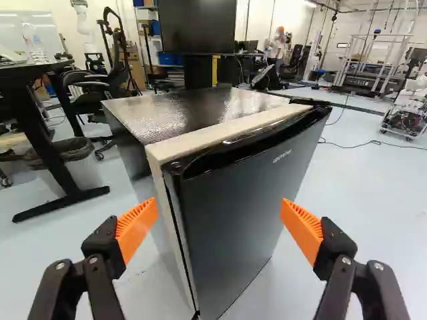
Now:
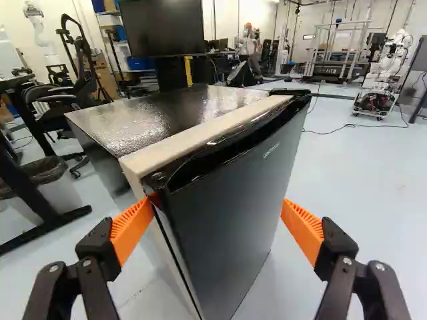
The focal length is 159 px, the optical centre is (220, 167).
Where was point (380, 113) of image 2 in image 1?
[410, 133]
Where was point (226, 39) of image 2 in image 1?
[256, 41]
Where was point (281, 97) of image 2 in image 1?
[301, 106]
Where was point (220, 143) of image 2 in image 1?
[235, 143]
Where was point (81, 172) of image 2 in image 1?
[104, 155]
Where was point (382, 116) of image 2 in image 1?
[412, 137]
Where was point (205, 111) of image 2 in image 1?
[226, 111]
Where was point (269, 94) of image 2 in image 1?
[289, 102]
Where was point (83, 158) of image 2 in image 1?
[107, 142]
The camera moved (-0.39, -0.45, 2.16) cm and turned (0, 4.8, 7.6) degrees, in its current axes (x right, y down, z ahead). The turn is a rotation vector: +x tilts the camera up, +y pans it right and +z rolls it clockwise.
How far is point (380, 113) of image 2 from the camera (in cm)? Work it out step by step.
Match in image 1: (410, 133)
Lens distortion: too large to triangulate
Depth by eye ≈ 246.7 cm
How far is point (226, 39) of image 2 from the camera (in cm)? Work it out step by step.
Match in image 1: (256, 41)
Lens distortion: small
Corrected for the turn = (256, 41) rotated by (0, -4.8, -7.6) degrees = (226, 40)
Shift in y = 40 - 39 = 1 px, too small to triangulate
Depth by eye ≈ 626.1 cm
